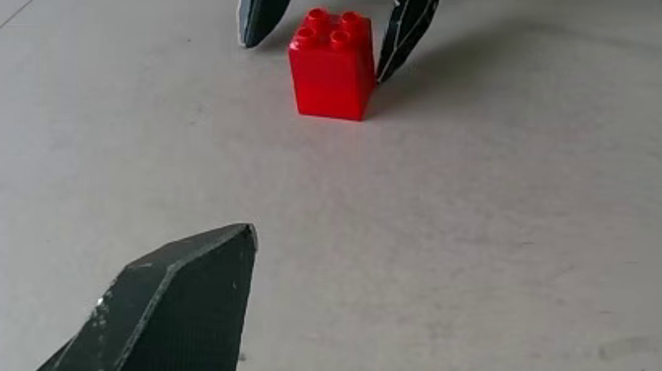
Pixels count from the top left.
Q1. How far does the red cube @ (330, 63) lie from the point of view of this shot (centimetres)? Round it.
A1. 28 centimetres.

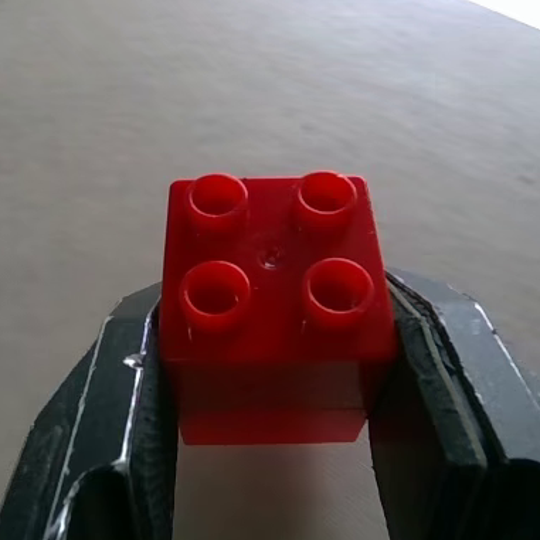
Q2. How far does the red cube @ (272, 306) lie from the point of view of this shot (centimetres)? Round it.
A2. 7 centimetres.

